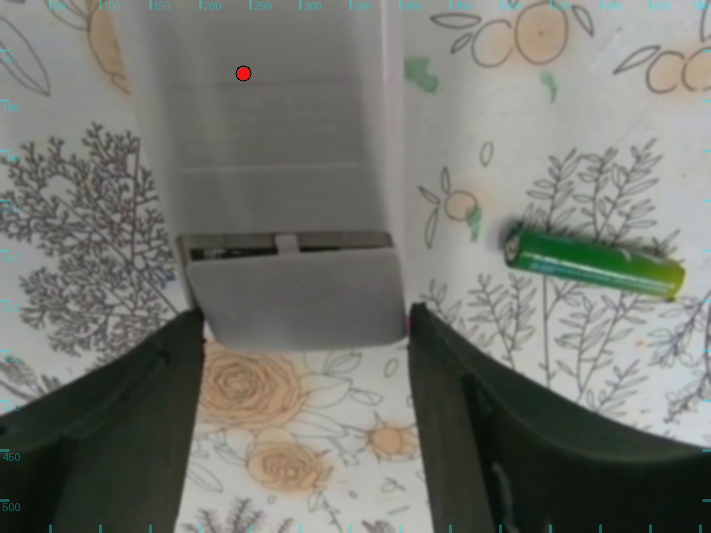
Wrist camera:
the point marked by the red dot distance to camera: 108 millimeters
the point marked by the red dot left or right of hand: Left
